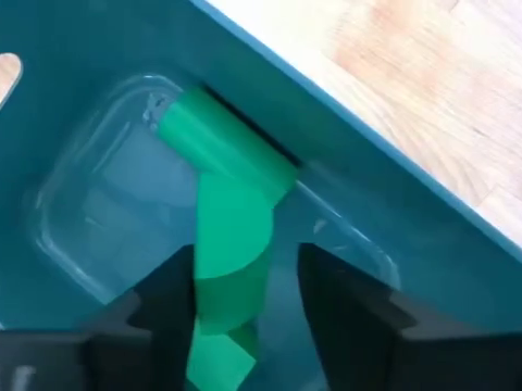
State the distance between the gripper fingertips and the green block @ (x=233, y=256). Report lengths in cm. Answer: 2.9 cm
